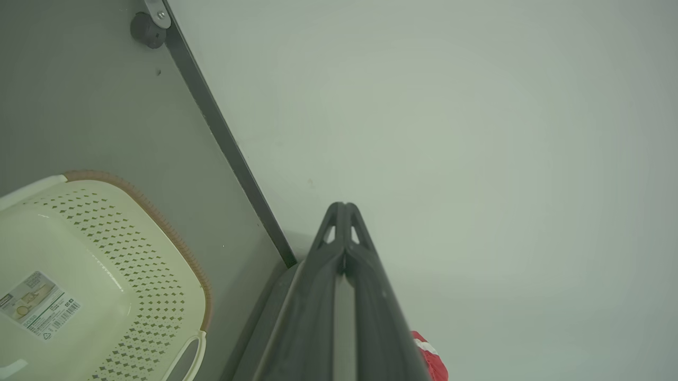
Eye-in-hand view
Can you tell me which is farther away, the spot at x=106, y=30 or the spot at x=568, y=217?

the spot at x=568, y=217

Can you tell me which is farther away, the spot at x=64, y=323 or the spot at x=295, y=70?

the spot at x=295, y=70

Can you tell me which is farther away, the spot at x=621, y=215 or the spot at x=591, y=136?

the spot at x=621, y=215

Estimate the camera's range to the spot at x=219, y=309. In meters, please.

0.620 meters

